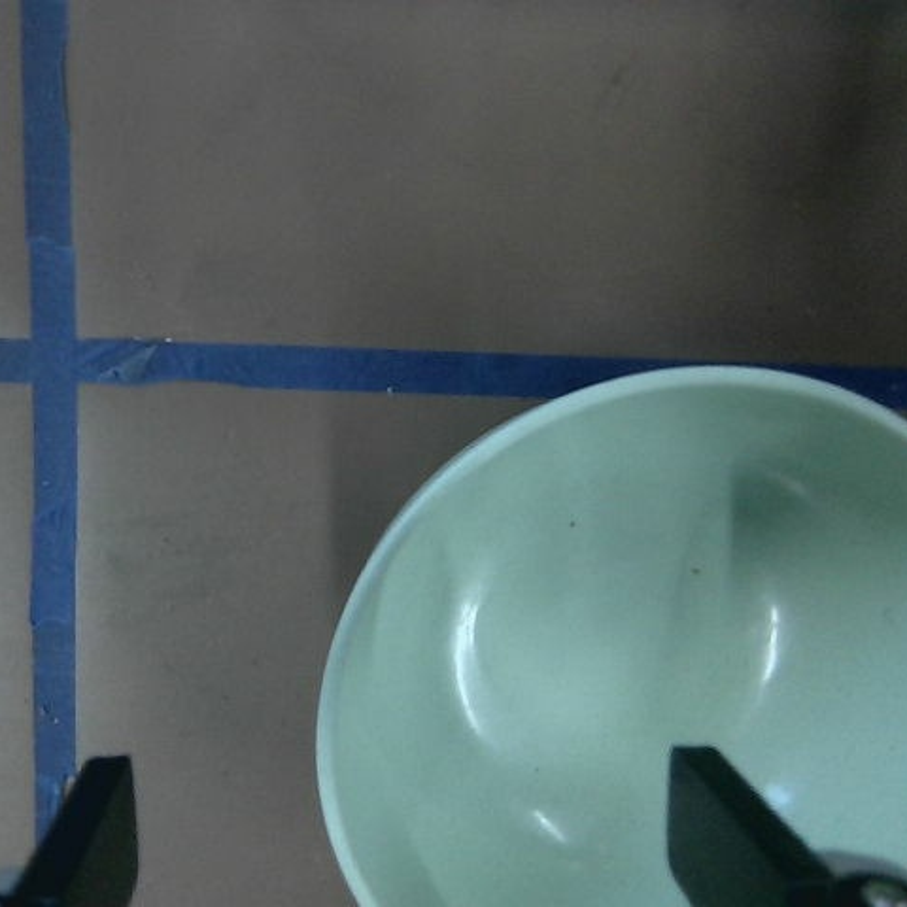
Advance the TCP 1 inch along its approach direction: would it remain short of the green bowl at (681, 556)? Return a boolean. True
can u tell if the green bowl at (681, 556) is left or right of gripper Right
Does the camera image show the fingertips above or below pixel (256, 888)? Above
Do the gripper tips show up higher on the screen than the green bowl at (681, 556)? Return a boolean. False
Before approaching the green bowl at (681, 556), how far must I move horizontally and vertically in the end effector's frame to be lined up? Right by 6.9 cm and up by 2.9 cm
